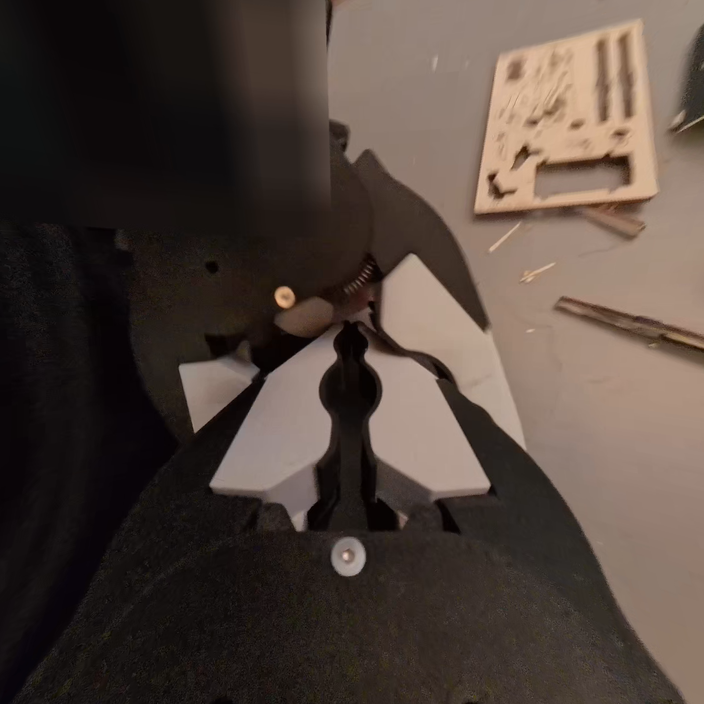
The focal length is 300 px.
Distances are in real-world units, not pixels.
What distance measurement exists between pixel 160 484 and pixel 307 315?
0.06 meters

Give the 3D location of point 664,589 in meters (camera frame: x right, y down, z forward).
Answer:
(0.118, 0.089, 0.111)

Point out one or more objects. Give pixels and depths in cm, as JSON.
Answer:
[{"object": "wooden parts sheet", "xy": [564, 125], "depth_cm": 19.7}, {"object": "grey table", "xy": [571, 457], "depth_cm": 13.6}]

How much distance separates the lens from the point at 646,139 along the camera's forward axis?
0.17 metres

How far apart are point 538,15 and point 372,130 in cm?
16.5

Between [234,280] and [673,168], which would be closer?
[234,280]

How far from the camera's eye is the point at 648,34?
20.8 cm

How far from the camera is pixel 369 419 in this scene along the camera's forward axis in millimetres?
81

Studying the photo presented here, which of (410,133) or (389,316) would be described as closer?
(389,316)

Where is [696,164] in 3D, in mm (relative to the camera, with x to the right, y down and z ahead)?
(192, -105, 165)

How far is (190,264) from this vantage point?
0.09 m

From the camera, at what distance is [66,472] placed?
0.379 feet

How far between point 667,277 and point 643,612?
15.0 centimetres

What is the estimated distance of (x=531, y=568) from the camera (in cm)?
5.1

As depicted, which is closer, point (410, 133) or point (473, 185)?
point (473, 185)

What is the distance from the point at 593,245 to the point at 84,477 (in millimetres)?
274

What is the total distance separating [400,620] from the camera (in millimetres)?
43

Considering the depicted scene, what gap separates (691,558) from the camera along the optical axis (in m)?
0.11
